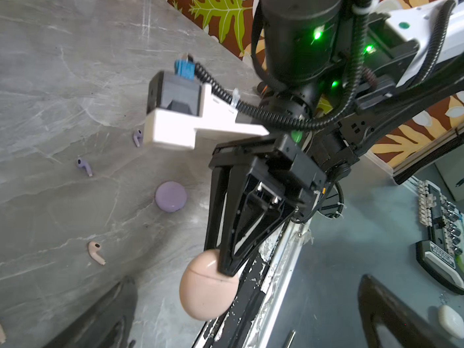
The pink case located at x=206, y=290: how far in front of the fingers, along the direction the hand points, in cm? 4.8 centimeters.
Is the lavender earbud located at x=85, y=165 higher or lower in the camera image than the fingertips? Higher.
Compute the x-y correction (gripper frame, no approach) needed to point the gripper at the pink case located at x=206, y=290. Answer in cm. Left 3.1 centimeters, down 6.9 centimeters.
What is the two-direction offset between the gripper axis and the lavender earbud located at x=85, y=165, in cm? Left 25.4 centimeters, down 7.3 centimeters.
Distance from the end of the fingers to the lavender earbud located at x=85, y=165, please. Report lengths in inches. 14.3 inches.
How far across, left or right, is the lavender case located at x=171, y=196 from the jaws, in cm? Left 12.3 centimeters.
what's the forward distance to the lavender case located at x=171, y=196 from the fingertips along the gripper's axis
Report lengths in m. 0.240 meters.
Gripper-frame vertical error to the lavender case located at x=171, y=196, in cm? Down 12.2 centimeters.
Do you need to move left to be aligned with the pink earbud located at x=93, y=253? Yes.
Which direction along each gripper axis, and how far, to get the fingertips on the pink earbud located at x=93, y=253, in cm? Left 20.3 centimeters, down 14.6 centimeters, forward 15.2 centimeters.
